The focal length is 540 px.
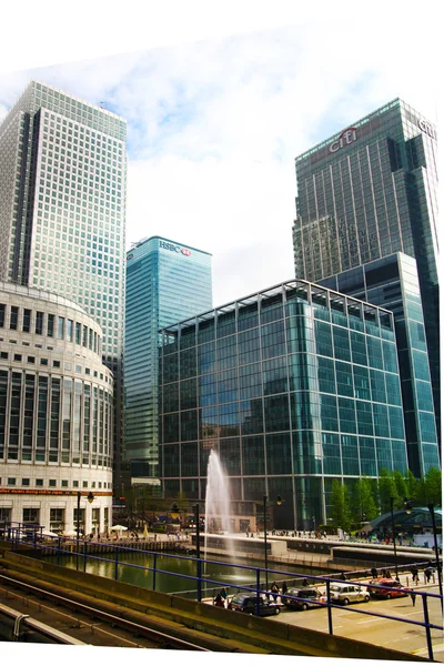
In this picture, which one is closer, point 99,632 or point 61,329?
point 99,632

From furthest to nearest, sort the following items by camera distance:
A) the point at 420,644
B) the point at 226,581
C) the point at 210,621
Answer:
the point at 226,581, the point at 420,644, the point at 210,621

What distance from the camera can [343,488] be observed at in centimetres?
7869

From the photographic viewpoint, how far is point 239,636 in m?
11.0

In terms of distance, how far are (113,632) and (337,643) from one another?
5341mm

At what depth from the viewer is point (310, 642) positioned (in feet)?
33.9

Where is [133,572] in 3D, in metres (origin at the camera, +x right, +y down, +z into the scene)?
(-8.36, 22.67, 51.03)

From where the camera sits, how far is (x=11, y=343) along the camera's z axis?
6581cm

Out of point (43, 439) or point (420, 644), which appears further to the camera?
point (43, 439)

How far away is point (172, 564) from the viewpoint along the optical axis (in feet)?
187

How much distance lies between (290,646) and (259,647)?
2.22ft

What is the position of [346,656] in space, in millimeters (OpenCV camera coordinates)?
(2256, 5845, 9727)

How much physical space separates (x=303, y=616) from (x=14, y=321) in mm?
52585

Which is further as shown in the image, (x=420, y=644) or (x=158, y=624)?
(x=420, y=644)

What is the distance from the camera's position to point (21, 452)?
64312 millimetres

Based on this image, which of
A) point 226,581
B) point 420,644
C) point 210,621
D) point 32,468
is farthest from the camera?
point 32,468

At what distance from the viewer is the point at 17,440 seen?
64.2 m

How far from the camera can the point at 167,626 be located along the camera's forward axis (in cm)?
1194

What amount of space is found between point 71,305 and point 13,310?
9.03 m

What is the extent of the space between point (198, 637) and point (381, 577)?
30.9m

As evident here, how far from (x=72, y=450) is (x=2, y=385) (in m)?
12.3

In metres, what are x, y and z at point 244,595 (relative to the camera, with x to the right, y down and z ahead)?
(1.18, 13.56, 27.81)

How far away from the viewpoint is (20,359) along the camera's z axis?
66.2m
